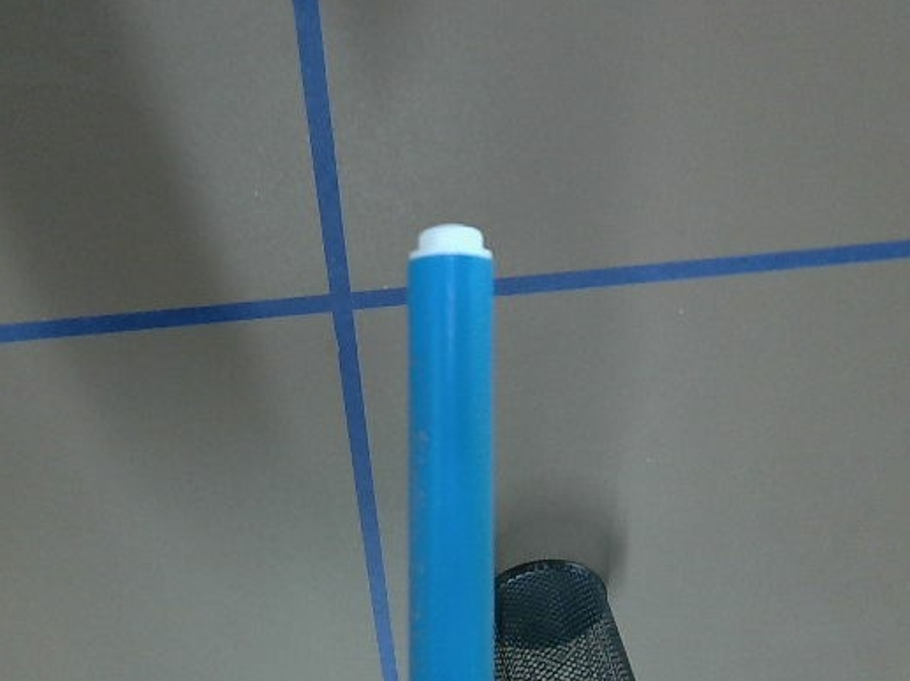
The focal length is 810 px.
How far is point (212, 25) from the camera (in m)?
0.323
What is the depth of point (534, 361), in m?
0.415
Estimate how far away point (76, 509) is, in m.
0.460
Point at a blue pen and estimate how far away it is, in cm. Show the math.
Pixel: (451, 264)
Endpoints: (411, 500), (492, 500)
Size in the image = 492 - 411 = 81 px
Real size ~ 1.3 cm
Depth = focal length * real size / size in the image = 810 * 1.3 / 81 = 13.0 cm
